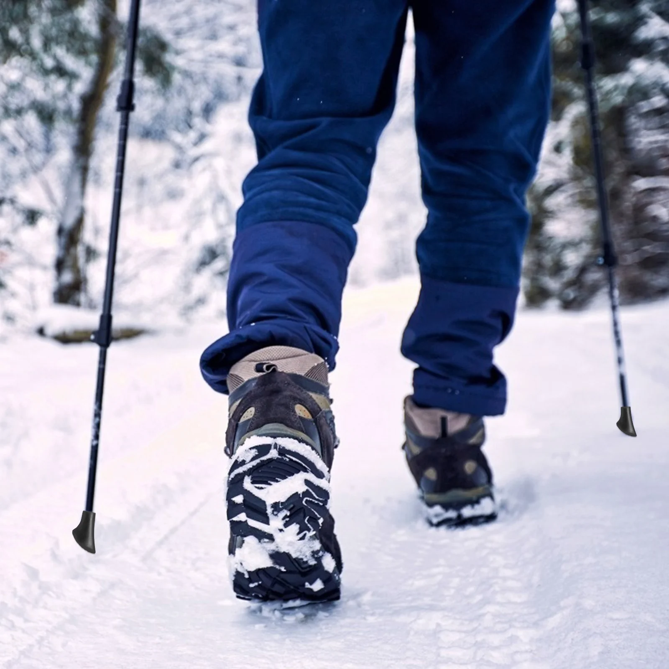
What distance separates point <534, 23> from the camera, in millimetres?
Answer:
1421 mm
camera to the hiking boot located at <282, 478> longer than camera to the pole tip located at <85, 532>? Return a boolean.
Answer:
false
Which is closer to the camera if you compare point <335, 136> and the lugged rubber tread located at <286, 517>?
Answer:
the lugged rubber tread located at <286, 517>
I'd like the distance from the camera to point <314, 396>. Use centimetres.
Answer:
113.6 cm
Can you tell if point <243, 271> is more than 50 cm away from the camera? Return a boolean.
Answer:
true
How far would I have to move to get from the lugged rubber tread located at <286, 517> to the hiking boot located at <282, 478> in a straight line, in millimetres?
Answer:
40 mm
